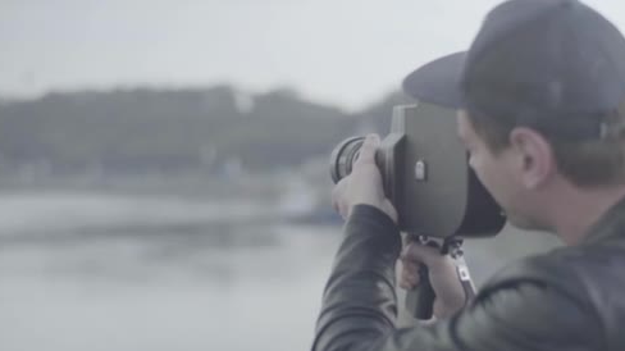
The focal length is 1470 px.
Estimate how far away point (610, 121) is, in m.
1.482
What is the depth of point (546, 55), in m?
1.469
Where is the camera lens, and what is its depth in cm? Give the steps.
Pixel: (345, 158)
Opposite edges: (332, 181), (356, 137)
Size in the image = √((356 - 332)² + (181 - 137)²) = 50 px
True size ≈ 6.4 cm
Distance from the camera = focal length × true size / size in the image = 1470 × 6.4 / 50 = 188.2 cm
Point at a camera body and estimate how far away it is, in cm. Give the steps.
Pixel: (427, 176)
Opposite edges: (352, 137), (493, 235)
Size in the image = √((493 - 352)² + (235 - 137)²) = 172 px
True size ≈ 20.3 cm
Distance from the camera = focal length × true size / size in the image = 1470 × 20.3 / 172 = 173.5 cm
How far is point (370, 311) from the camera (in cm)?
158.0
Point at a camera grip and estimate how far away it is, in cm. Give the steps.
Pixel: (420, 296)
Opposite edges: (418, 318), (424, 265)
Size in the image = √((424 - 418)² + (318 - 265)²) = 53 px
True size ≈ 6.9 cm
Distance from the camera = focal length × true size / size in the image = 1470 × 6.9 / 53 = 191.4 cm
